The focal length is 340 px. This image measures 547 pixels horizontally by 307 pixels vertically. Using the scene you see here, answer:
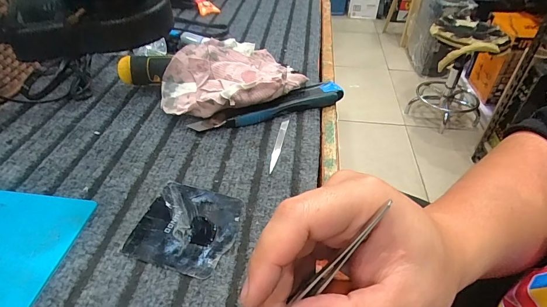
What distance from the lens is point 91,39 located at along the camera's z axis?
9.50 inches

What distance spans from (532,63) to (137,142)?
4.700 ft

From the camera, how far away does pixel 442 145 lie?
162.4 cm

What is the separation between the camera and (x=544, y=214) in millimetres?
265

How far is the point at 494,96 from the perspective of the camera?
1722mm

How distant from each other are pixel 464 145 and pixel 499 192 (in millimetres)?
1562

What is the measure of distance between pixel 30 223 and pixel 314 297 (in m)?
0.237

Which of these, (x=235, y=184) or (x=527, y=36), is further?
(x=527, y=36)

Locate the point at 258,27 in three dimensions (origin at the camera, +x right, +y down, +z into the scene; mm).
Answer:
(-27, -226, 601)

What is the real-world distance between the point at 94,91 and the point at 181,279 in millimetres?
296

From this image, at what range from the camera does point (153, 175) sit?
0.316 meters

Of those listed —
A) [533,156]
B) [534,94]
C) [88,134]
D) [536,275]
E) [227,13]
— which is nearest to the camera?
[536,275]

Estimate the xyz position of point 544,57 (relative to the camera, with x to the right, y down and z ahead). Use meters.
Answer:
(0.972, -0.345, 1.209)

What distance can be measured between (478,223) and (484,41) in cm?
150.2

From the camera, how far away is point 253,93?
35.5 cm

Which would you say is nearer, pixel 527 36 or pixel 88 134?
pixel 88 134

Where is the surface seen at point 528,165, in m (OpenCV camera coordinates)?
(0.222, 0.010, 0.293)

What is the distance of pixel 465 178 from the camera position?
0.981 ft

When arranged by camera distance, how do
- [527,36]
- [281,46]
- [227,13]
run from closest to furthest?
[281,46] → [227,13] → [527,36]

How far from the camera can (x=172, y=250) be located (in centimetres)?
25.4

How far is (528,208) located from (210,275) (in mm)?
247

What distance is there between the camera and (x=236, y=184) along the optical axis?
0.310m
